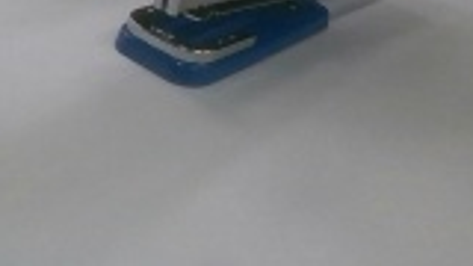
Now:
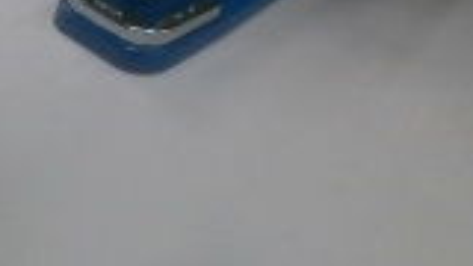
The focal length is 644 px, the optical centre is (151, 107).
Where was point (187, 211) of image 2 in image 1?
[227, 186]
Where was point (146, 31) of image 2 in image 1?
[194, 51]
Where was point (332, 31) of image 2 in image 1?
[353, 65]
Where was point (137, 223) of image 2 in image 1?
[186, 191]
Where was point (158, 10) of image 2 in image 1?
[203, 36]
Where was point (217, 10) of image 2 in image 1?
[254, 39]
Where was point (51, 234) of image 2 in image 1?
[116, 195]
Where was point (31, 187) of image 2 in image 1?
[98, 161]
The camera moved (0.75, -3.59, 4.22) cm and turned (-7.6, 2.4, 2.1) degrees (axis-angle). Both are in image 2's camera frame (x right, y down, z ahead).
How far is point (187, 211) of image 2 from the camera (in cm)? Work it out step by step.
In image 1: (227, 186)
Lens distortion: small
Without the rotation = (227, 186) rotated by (7.6, -2.4, -2.1) degrees = (201, 98)
Shift in y = 98 - 211 = -113 px
Pixels from centre = 98 - 107 = -9 px
Depth = (focal length * move down - pixels from centre * move ahead) / shift = (644 * (-3.59) - (-9) * 4.22) / (-113) = (-2311.96 - (-37.98)) / (-113) = -2273.98 / (-113) = 20.1 cm
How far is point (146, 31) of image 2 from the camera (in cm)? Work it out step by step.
In image 1: (194, 51)
Lens distortion: small
Without the rotation = (194, 51) rotated by (7.6, -2.4, -2.1) degrees = (164, -37)
Shift in y = -37 - 31 = -68 px
Pixels from centre = -37 - 107 = -144 px
Depth = (focal length * move down - pixels from centre * move ahead) / shift = (644 * (-3.59) - (-144) * 4.22) / (-68) = (-2311.96 - (-607.68)) / (-68) = -1704.28 / (-68) = 25.1 cm
